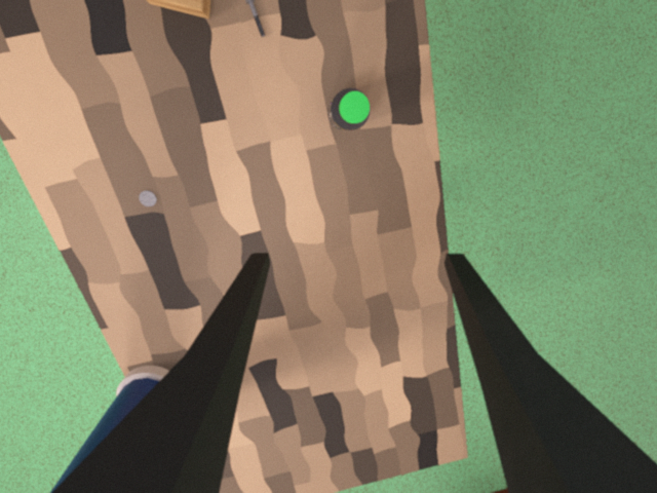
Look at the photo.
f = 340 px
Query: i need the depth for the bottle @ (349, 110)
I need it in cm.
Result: 34.4 centimeters.
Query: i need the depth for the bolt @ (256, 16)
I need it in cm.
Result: 40.7 centimeters.
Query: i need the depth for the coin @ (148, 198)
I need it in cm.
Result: 47.3 centimeters.
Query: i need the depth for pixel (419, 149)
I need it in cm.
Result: 47.1 centimeters.
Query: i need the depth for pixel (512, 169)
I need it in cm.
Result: 143.4 centimeters.
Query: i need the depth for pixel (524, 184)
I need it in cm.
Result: 145.7 centimeters.
